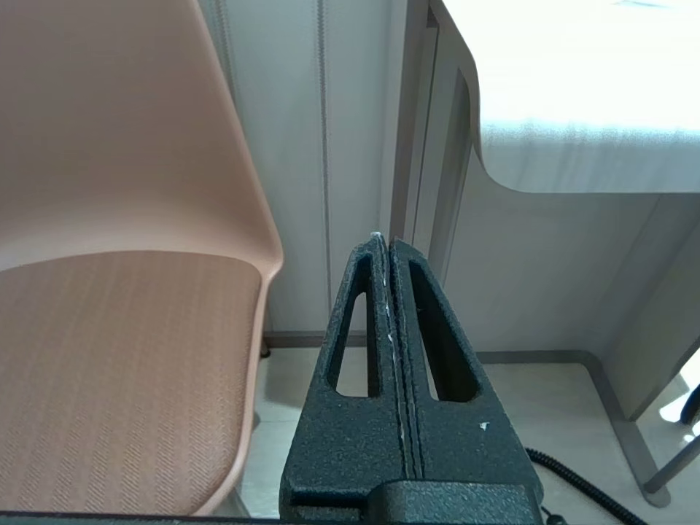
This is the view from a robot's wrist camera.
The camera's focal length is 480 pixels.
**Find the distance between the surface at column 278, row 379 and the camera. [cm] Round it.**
103

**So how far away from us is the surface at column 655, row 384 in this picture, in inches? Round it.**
35

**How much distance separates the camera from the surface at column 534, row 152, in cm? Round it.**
26

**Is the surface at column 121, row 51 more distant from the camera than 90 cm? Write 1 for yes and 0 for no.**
0

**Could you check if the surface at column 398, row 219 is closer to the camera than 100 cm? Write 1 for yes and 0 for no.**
1

